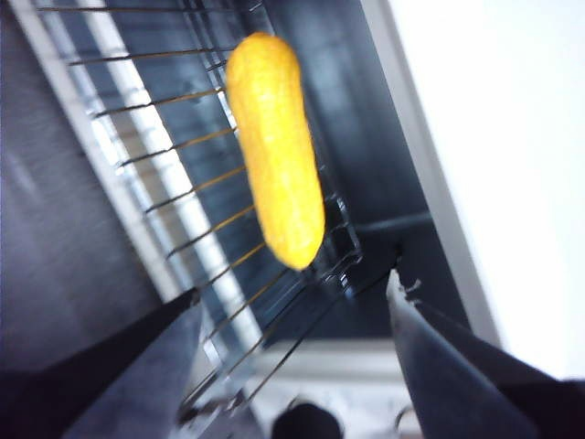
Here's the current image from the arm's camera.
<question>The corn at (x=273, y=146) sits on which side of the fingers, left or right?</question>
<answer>Going by the photo, left.</answer>
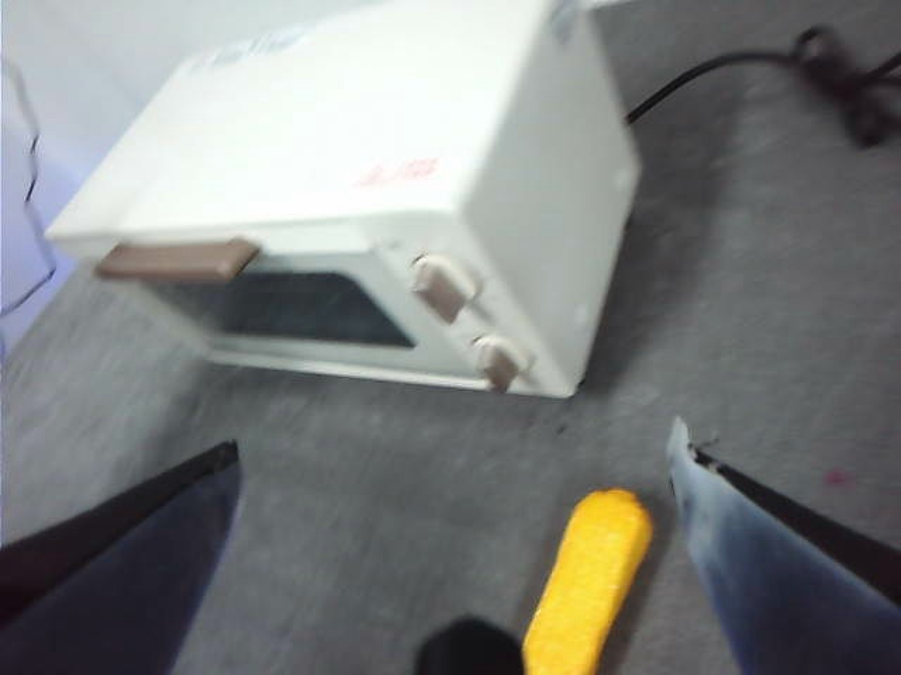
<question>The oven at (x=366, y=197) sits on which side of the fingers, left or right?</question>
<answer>Going by the photo, left.</answer>
